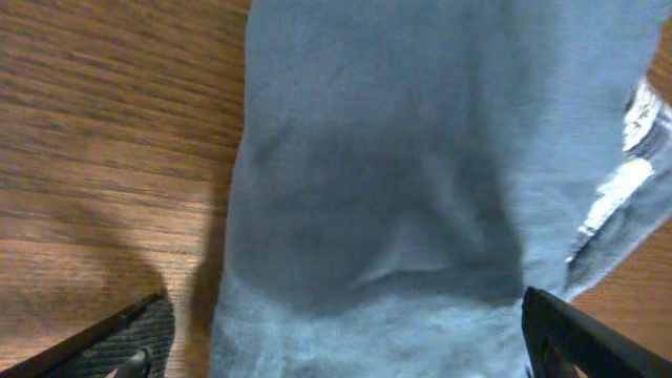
1. How far ahead, along the approach direction, is the blue-grey garment at 419,158 from the gripper fingers? Give it in m.
Approx. 0.029 metres.
2. Would lining up on the blue-grey garment at 419,158 mean heading right?
Yes.
3. Please tell me how far I should go up or down in the gripper's frame to center on the blue-grey garment at 419,158. Give it in m.
Looks like 0.035 metres up.
